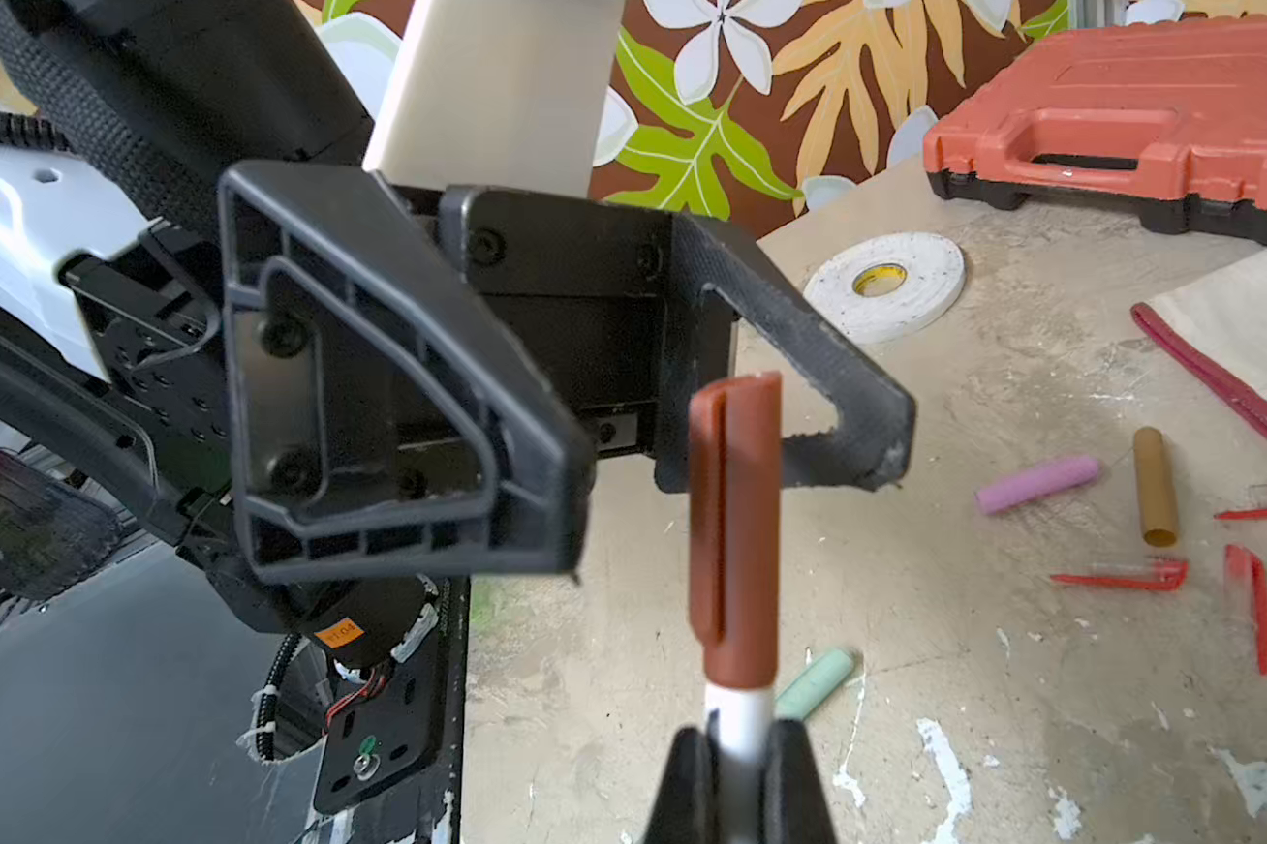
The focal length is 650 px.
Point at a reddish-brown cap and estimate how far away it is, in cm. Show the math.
Position in the image: (734, 457)
Opposite edges: (691, 531), (779, 530)
Apparent size = sqrt((779 - 691)^2 + (531 - 530)^2) = 88 px
True size ≈ 1.2 cm
Depth = focal length * true size / apparent size = 650 * 1.2 / 88 = 8.9 cm
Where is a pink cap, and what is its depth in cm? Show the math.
Position in the image: (1050, 477)
Opposite edges: (978, 502), (1097, 461)
Apparent size = sqrt((1097 - 978)^2 + (502 - 461)^2) = 126 px
True size ≈ 5.9 cm
Depth = focal length * true size / apparent size = 650 * 5.9 / 126 = 30.4 cm
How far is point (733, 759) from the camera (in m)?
0.09
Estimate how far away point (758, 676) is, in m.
0.09
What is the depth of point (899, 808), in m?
0.26
